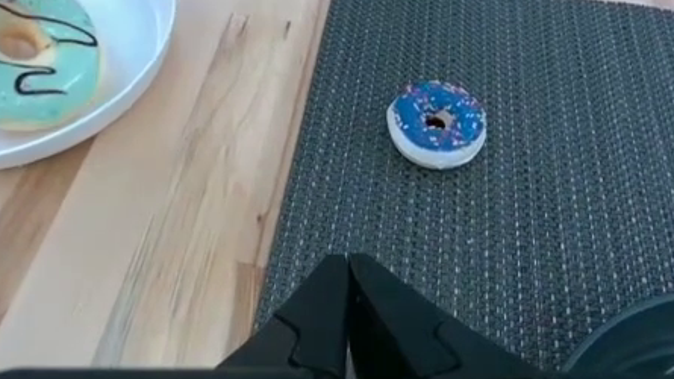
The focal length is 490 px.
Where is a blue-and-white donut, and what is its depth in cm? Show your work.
Location: (438, 117)
Endpoints: (388, 125), (485, 125)
Size in the image = 485 - 388 = 97 px
True size: about 4.7 cm
Depth = focal length * true size / size in the image = 490 * 4.7 / 97 = 23.7 cm
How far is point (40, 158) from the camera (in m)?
0.235
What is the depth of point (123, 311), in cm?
20.6
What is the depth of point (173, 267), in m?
0.217
